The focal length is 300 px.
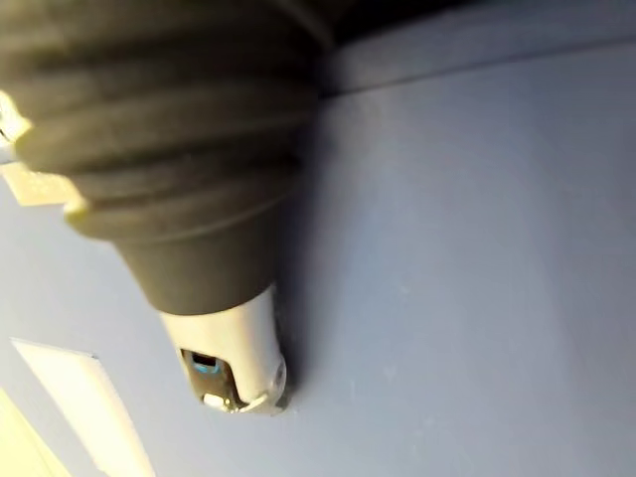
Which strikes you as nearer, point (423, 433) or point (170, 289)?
point (170, 289)

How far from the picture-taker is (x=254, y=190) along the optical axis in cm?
7.9

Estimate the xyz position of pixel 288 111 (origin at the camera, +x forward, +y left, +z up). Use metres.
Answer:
(0.078, 0.006, 0.036)

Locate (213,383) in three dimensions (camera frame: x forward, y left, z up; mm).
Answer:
(108, 35, -48)

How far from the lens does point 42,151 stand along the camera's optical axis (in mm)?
71

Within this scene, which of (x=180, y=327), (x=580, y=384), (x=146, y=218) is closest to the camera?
(x=146, y=218)

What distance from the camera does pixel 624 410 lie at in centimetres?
13.6

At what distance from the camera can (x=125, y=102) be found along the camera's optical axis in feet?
0.228

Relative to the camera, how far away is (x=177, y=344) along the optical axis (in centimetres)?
10.5

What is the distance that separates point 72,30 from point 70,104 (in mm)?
36

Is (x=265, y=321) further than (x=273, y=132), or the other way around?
(x=265, y=321)

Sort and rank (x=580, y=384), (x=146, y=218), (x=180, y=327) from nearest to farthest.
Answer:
(x=146, y=218) → (x=180, y=327) → (x=580, y=384)

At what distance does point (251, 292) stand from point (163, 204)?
0.037 metres

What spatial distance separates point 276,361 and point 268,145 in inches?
3.09

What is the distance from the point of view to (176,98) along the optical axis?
0.264 ft

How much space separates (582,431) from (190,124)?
22.0 centimetres

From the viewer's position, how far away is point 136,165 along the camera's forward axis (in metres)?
0.086

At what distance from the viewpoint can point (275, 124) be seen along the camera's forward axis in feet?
0.268

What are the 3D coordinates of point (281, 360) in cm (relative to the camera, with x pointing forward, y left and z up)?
(12.0, 1.1, -4.4)

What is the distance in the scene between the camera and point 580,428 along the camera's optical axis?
0.473ft

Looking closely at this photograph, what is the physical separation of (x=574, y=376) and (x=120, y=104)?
0.200 metres

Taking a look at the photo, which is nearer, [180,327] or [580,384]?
[180,327]
